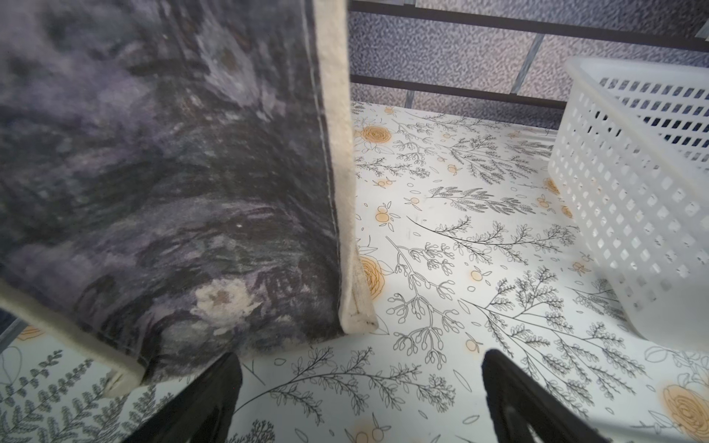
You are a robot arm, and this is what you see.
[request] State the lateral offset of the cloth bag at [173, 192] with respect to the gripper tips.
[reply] left by 3.3 inches
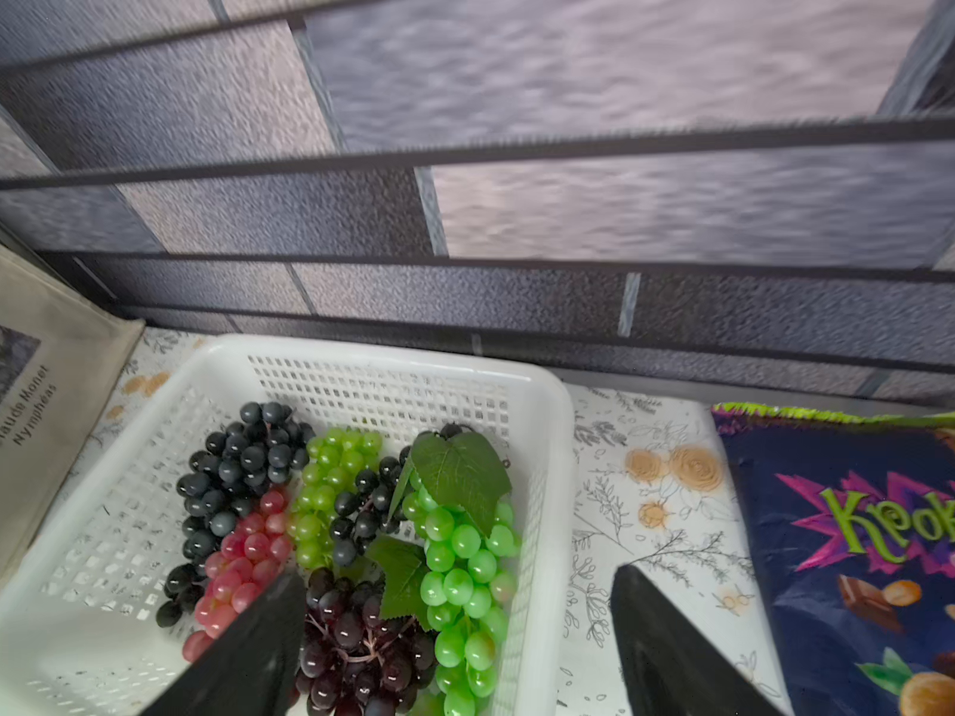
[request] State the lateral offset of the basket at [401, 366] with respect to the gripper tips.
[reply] left by 1.7 inches
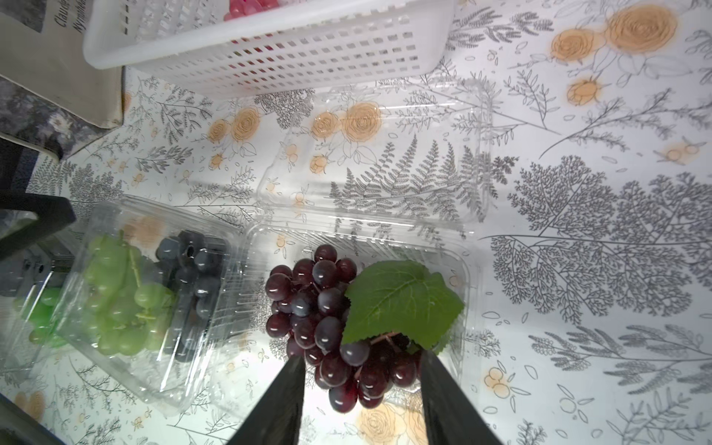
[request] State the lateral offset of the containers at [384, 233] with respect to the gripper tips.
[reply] right by 0.8 inches
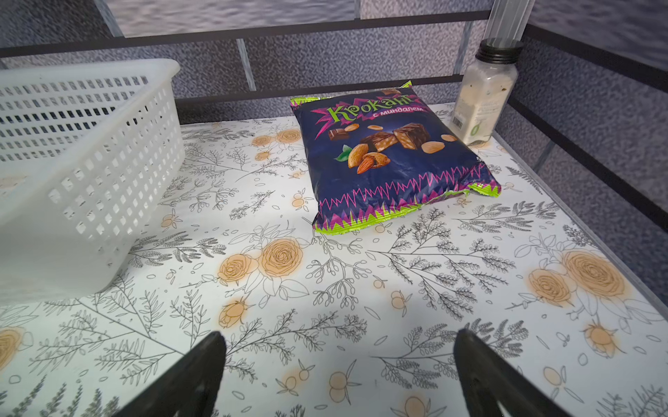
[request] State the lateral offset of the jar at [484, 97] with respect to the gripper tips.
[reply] right by 6.8 inches
